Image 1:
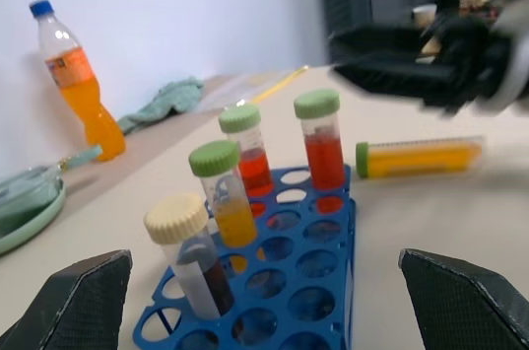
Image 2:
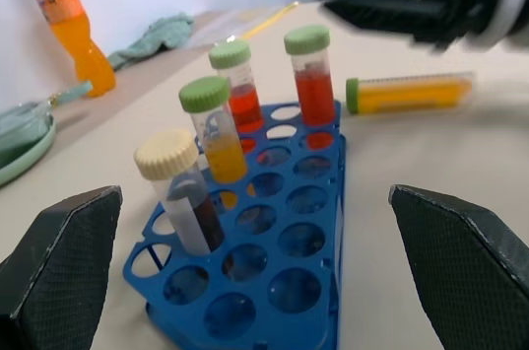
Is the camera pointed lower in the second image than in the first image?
Yes.
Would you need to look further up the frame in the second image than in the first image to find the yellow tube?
Yes.
